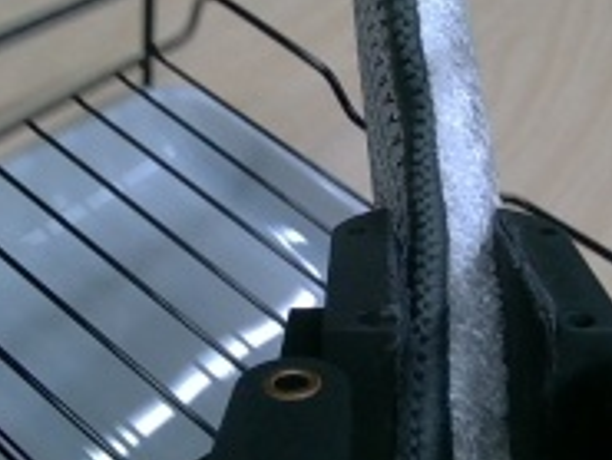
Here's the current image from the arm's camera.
Which of the spot at x=74, y=203 and the spot at x=401, y=458 is the camera farther from?
spot at x=74, y=203
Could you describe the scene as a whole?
A dark gripper in the foreground clasps a layered item that has a grey textured side, a dark ridged band and a fuzzy whitish side. To the left, a wire rack stands over a pale, glossy tray that reflects light. A light surface with a wood-like grain is visible in the background.
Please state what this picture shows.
The picture shows a dark gripper holding an upright, layered item with a fuzzy pale side, next to a wire rack with a pale, shiny tray beneath it.
distance from the point @ x=428, y=157 to the spot at x=401, y=458? (in centimeters) Leave out the unit.
4.2
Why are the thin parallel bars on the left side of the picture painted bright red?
The thin parallel bars are black rather than bright red.
At what distance from the camera does the point @ x=428, y=157 appear? (in centimeters) Leave out the unit.
10.3
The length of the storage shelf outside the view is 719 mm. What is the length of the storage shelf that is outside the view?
The storage shelf is 719 mm long.
What's the distance from my viewpoint to the spot at x=147, y=54? (in centimeters) Leave out the unit.
26.1
